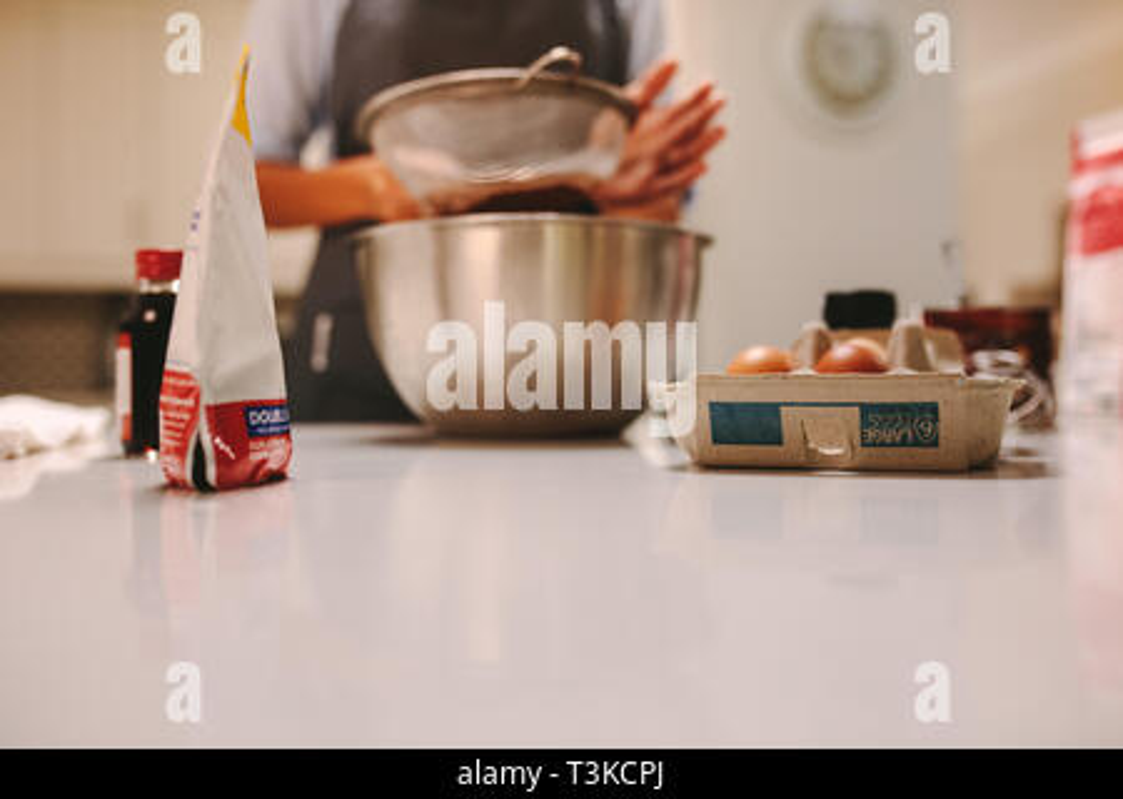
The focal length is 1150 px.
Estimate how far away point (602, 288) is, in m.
0.70
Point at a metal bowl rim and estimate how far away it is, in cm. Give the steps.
Location: (532, 223)
Edges: (358, 230), (712, 238)
Size in pixels = √((712 - 358)² + (238 - 230)²) = 354 px
True size ≈ 21.4 cm
Depth = focal length · true size / size in pixels = 1150 · 21.4 / 354 = 69.5 cm
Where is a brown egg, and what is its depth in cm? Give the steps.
Location: (854, 358)
Edges: (817, 365), (887, 358)
Size in pixels = √((887 - 817)² + (365 - 358)²) = 70 px
True size ≈ 3.7 cm
Depth = focal length · true size / size in pixels = 1150 · 3.7 / 70 = 60.8 cm
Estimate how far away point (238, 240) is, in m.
0.51
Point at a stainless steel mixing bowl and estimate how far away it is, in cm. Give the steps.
Location: (525, 293)
Edges: (368, 313), (697, 290)
Size in pixels = √((697 - 368)² + (313 - 290)²) = 330 px
True size ≈ 20.3 cm
Depth = focal length · true size / size in pixels = 1150 · 20.3 / 330 = 70.7 cm
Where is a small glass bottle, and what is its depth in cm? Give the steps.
Location: (145, 350)
Edges: (133, 453), (158, 250)
Size in pixels = √((158 - 133)² + (453 - 250)²) = 205 px
True size ≈ 11.1 cm
Depth = focal length · true size / size in pixels = 1150 · 11.1 / 205 = 62.3 cm
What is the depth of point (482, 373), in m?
0.70
